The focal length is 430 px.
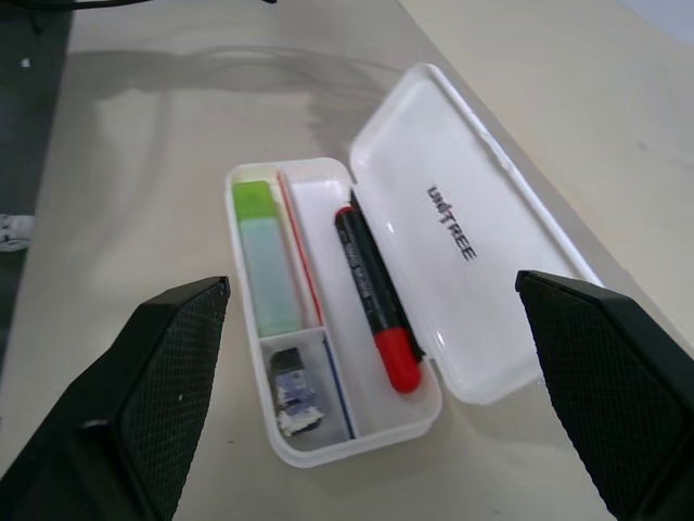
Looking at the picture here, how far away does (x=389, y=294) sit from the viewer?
9.63 inches

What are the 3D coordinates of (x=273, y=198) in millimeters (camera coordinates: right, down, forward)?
(-48, -44, 306)

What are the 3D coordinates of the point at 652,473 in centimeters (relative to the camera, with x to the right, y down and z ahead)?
(4.4, 3.0, 6.0)

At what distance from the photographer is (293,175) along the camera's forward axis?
0.322m

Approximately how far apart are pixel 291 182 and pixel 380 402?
0.172 meters

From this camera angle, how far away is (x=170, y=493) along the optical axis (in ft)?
0.221

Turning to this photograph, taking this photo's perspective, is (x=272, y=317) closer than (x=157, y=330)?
No

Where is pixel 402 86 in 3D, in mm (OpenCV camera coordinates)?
(37, -106, 259)

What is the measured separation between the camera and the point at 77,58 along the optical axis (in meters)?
0.379

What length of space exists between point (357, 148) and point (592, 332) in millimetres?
253

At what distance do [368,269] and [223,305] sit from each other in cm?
16.0

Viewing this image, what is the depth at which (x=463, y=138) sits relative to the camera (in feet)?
0.704

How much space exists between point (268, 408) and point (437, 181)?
0.148 meters

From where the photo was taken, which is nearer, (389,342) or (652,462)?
(652,462)

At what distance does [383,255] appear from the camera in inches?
10.31

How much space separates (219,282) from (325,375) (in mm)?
147

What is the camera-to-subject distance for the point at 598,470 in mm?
71

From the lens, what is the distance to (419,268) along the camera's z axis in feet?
0.807

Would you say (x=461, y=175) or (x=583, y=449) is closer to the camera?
(x=583, y=449)

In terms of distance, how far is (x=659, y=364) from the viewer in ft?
0.198

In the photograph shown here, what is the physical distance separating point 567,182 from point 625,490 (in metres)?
0.355
